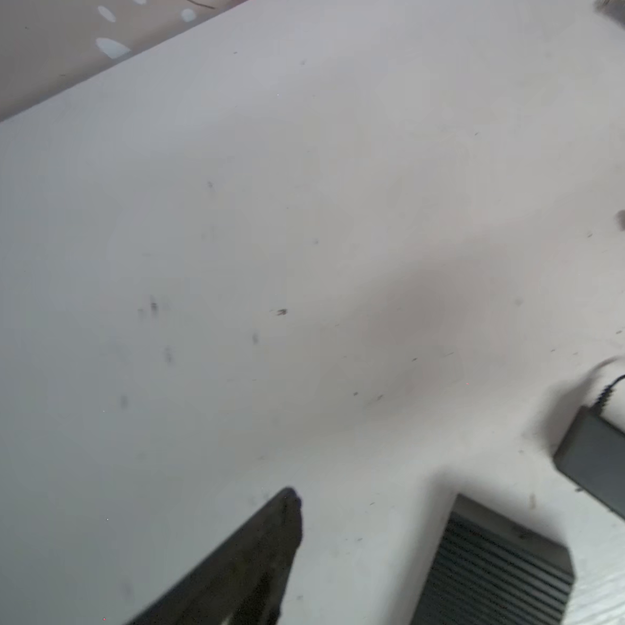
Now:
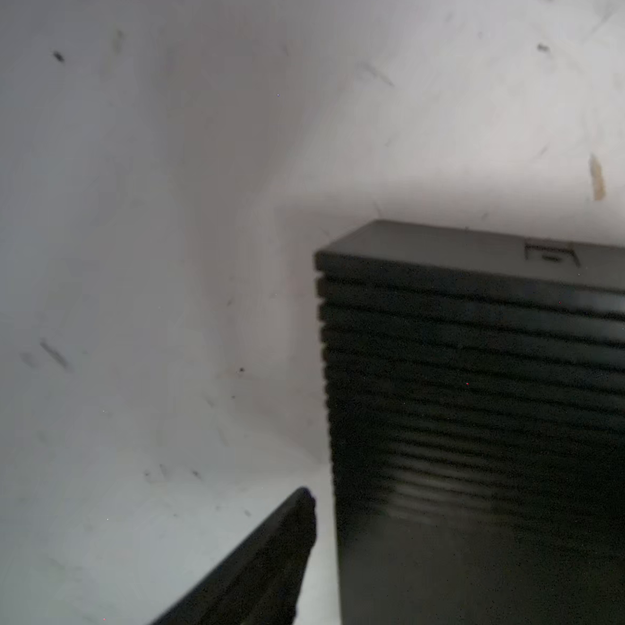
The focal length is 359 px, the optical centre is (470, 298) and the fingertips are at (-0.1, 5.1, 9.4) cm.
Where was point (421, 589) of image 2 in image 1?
out of view
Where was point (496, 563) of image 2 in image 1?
out of view
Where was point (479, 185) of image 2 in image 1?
[491, 489]
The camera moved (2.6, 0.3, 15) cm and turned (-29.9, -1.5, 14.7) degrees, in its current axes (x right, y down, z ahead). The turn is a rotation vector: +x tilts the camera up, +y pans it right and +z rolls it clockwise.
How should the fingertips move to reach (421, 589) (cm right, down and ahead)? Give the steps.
Match in image 1: out of view, so can't triangulate
Depth by eye ≈ 8.0 cm
Right of the camera ≈ -1.1 cm
Down from the camera ≈ 6.1 cm
From the fingertips = (right, down, depth) − fingertips = (-1.1, 6.1, 8.0) − (-0.1, 5.1, 9.4) = (-1.0, 1.0, -1.4) cm
Between the fingers? yes
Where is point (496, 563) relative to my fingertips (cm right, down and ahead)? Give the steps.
Match in image 1: out of view, so can't triangulate
Depth by eye ≈ 7.4 cm
Right of the camera ≈ 0.5 cm
Down from the camera ≈ 5.1 cm
From the fingertips = (right, down, depth) − fingertips = (0.5, 5.1, 7.4) − (-0.1, 5.1, 9.4) = (0.6, 0.0, -2.0) cm
Between the fingers? yes
